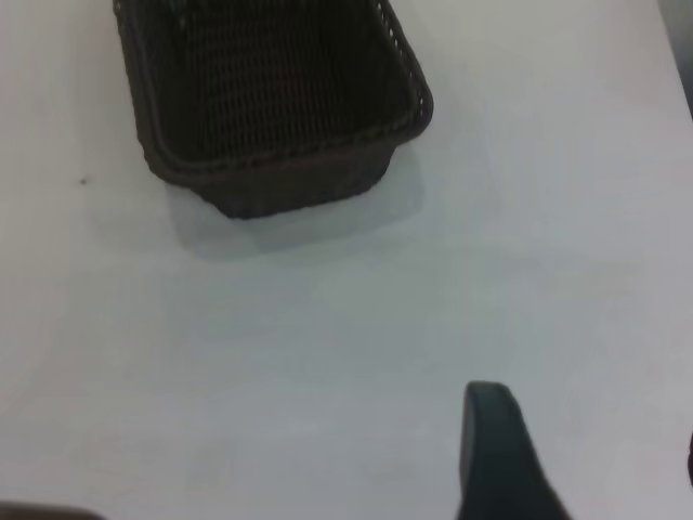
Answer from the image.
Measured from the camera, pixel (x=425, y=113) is 44.0 cm away.
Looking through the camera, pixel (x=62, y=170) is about 53.9 cm away.
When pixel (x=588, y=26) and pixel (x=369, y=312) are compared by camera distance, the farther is pixel (x=588, y=26).
